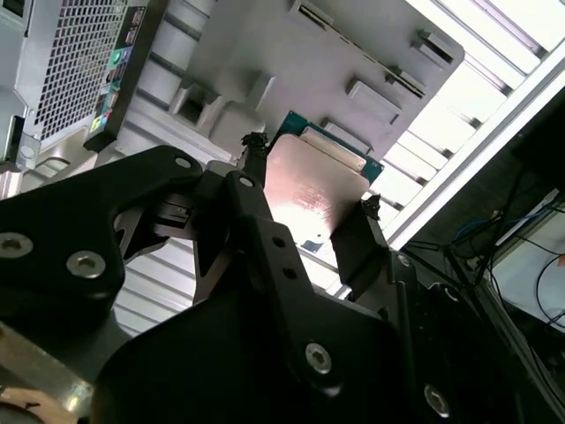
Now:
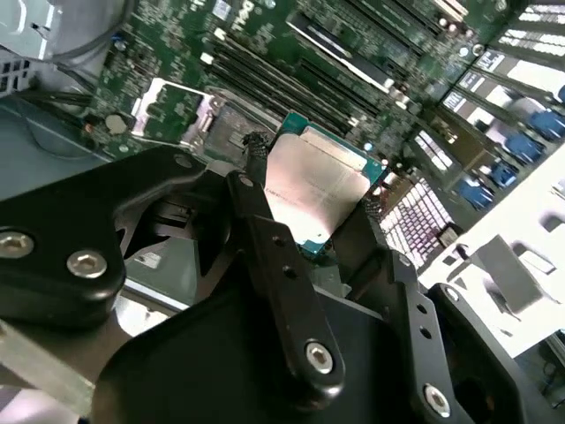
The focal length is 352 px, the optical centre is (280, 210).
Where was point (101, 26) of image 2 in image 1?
out of view
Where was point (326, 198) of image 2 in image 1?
moved
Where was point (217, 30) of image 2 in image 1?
out of view
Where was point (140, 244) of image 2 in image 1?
on the gripper
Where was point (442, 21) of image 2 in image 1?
out of view
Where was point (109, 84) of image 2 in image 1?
out of view
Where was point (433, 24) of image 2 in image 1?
out of view
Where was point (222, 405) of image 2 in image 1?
on the gripper
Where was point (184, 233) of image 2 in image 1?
on the gripper
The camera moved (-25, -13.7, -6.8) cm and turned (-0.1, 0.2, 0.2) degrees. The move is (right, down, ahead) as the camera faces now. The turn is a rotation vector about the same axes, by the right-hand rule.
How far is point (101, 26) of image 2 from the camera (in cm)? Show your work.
Match in image 1: out of view, so can't triangulate
Estimated depth ≈ 32.0 cm
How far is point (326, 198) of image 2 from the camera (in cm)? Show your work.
Match in image 1: it moved, so can't triangulate
Estimated depth ≈ 14.6 cm
